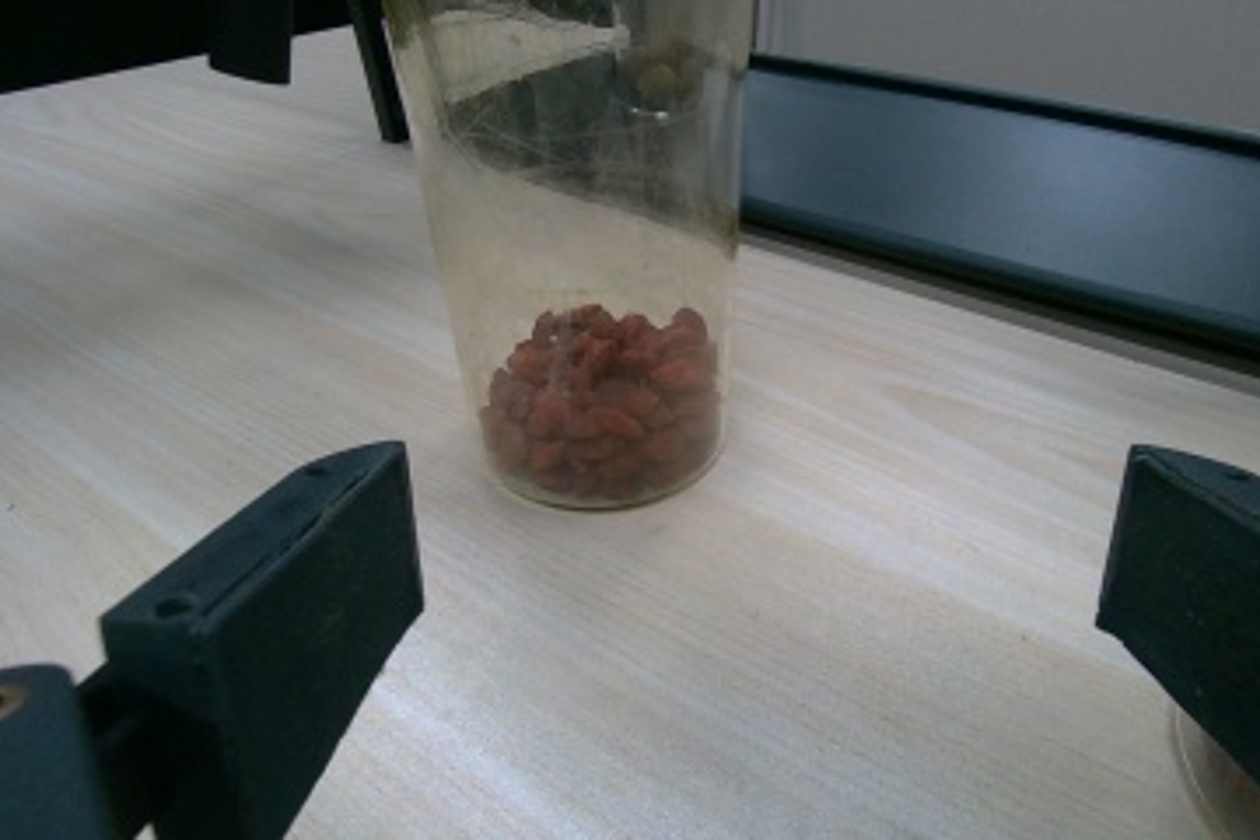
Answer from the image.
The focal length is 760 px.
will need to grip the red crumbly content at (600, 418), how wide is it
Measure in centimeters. 5.2 centimeters
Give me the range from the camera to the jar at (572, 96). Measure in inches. 5.0 inches
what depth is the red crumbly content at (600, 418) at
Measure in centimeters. 16.4 centimeters
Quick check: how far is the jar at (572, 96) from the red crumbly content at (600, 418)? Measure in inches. 2.6 inches
